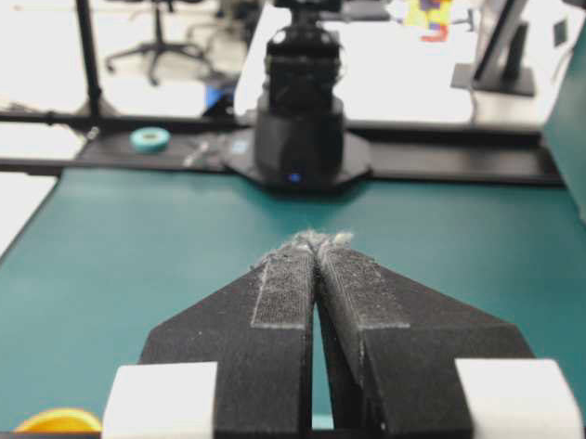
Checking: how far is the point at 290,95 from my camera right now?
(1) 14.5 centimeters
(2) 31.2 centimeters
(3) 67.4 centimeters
(3) 67.4 centimeters

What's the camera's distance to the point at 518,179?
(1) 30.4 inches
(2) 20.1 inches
(1) 30.4 inches

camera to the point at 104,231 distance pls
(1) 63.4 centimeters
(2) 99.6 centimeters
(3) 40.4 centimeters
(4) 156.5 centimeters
(1) 63.4 centimeters

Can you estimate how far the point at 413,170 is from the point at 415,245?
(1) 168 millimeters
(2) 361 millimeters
(1) 168 millimeters

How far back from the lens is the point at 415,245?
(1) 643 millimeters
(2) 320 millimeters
(1) 643 millimeters

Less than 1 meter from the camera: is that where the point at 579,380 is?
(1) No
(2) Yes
(2) Yes

